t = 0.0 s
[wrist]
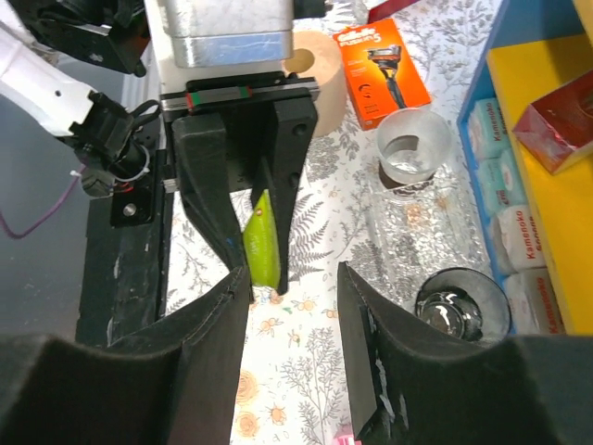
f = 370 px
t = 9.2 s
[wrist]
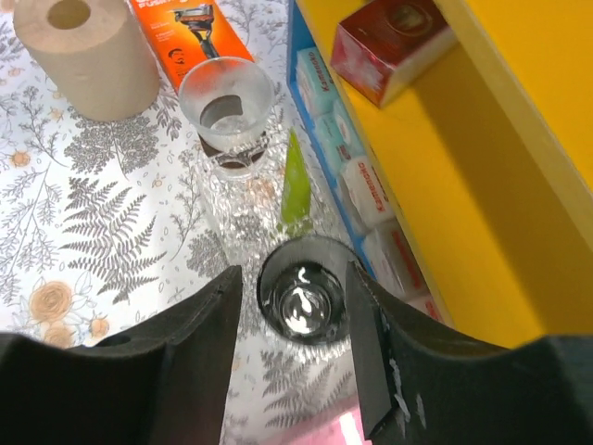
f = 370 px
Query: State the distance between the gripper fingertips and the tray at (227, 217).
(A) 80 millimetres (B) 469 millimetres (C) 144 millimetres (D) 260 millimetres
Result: (D) 260 millimetres
